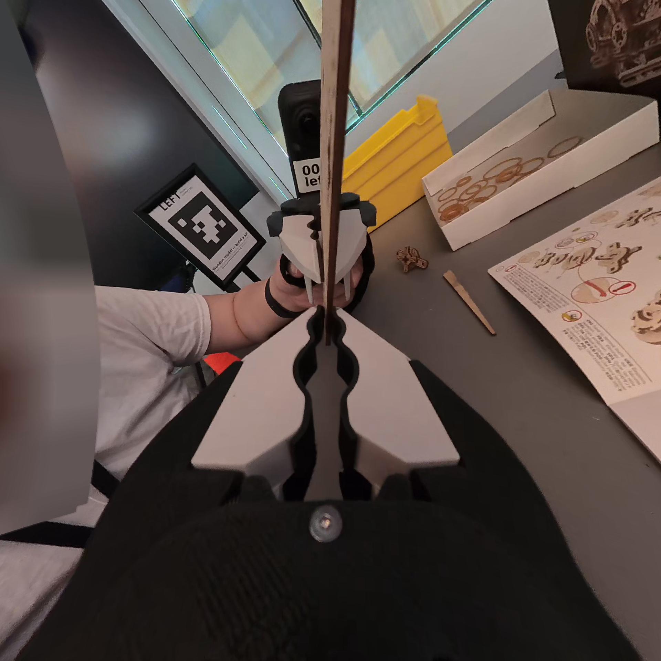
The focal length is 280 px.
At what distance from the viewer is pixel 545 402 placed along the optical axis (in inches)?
6.22

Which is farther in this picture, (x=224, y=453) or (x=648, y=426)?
(x=648, y=426)

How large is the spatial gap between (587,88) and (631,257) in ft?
0.857

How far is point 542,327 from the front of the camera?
0.616 ft

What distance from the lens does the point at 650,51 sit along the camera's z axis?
0.215m

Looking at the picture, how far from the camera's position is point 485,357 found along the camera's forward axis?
0.200 m

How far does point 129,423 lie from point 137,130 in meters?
1.494

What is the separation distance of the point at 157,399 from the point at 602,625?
0.409 metres

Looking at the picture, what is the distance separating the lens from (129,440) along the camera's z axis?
30.8 centimetres

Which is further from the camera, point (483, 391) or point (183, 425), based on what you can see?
point (483, 391)

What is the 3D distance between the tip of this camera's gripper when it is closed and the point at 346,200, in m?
0.129

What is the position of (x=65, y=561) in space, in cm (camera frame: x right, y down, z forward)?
(-22.3, 19.5, 23.4)

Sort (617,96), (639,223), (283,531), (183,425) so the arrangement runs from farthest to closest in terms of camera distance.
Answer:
(617,96) > (639,223) > (183,425) > (283,531)

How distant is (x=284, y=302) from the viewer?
356 mm

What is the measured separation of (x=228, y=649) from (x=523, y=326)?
0.735 feet

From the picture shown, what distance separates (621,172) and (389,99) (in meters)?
2.664

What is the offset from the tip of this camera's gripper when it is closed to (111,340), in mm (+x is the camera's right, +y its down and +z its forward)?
(-265, 25, 184)

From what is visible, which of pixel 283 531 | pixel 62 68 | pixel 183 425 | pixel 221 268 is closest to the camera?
pixel 283 531

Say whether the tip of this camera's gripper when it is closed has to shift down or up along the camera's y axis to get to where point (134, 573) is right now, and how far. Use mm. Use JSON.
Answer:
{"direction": "down", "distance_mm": 52}

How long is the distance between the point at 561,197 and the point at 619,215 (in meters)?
0.071

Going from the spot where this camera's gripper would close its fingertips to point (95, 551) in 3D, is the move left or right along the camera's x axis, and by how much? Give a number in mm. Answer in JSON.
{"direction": "left", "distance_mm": 41}

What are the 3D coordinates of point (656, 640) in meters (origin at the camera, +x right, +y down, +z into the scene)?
(0.108, 0.103, 0.092)

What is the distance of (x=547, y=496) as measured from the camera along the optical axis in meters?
0.132

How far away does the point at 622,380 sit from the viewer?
0.137 meters

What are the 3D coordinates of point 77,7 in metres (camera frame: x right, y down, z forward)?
(-0.921, -1.178, 1.010)

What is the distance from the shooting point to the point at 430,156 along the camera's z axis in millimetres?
416

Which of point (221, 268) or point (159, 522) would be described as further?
point (221, 268)
